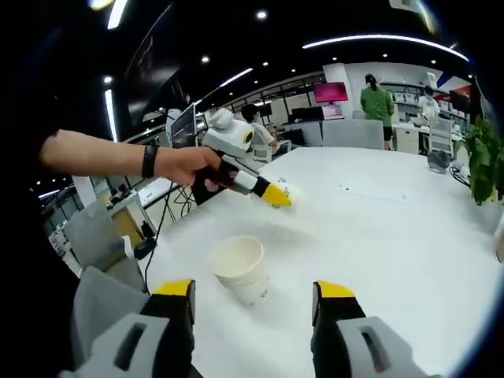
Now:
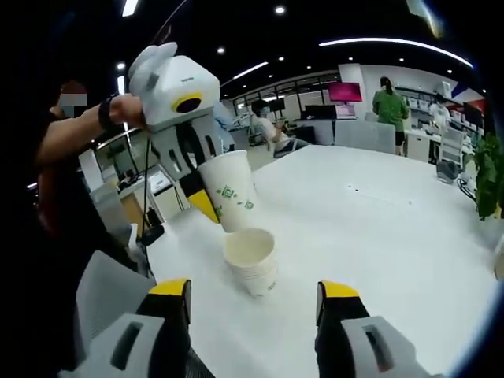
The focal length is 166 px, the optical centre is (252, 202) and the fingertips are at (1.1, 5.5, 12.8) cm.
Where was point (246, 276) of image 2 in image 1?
[236, 286]
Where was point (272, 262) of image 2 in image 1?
[261, 269]
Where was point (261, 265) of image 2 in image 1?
[249, 274]
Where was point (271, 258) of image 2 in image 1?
[260, 266]
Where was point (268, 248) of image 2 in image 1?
[255, 257]
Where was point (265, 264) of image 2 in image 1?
[254, 272]
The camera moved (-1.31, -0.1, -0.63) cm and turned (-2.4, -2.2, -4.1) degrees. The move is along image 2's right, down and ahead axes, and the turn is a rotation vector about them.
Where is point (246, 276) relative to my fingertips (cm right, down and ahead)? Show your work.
In image 1: (236, 286)
Lens distortion: small
Without the rotation = (236, 286) rotated by (2.4, 2.2, 4.1) degrees = (237, 276)
Disparity in x = 237 − 246 = -9 px, too small to triangulate
Depth by eye ≈ 20.2 cm
Right of the camera ≈ -0.8 cm
Down from the camera ≈ 9.8 cm
From the fingertips = (right, down, depth) − fingertips = (-0.8, 9.8, 20.2) − (1.1, 5.5, 12.8) = (-1.9, 4.3, 7.4) cm
Would closing now pinch that exact spot? no
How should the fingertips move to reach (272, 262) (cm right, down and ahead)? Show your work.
In image 1: (261, 269)
Lens distortion: small
Without the rotation = (261, 269) rotated by (2.4, 2.2, 4.1) degrees = (263, 262)
Disparity in x = 263 − 272 = -9 px, too small to triangulate
Depth by eye ≈ 20.3 cm
Right of the camera ≈ 2.5 cm
Down from the camera ≈ 7.7 cm
From the fingertips = (right, down, depth) − fingertips = (2.5, 7.7, 20.3) − (1.1, 5.5, 12.8) = (1.4, 2.2, 7.5) cm
Would closing now pinch that exact spot? no
